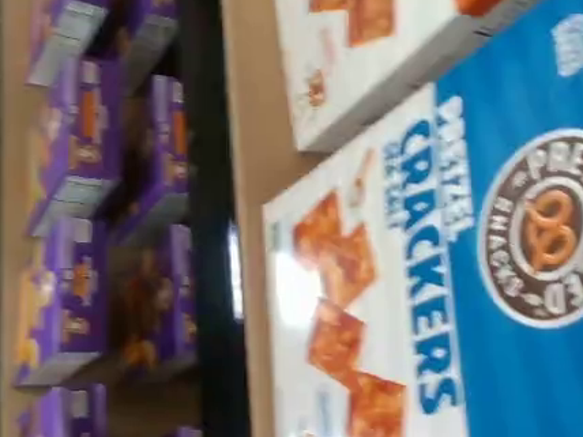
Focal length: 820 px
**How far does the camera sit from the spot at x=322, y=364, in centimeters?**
about 33.0 cm

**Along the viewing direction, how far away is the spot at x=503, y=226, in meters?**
about 0.247 m

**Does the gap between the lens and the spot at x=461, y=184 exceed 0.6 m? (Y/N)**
N

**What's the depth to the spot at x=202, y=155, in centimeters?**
about 44.9 cm

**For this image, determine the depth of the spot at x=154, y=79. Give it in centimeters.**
about 95.2 cm

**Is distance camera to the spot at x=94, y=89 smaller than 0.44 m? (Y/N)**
N

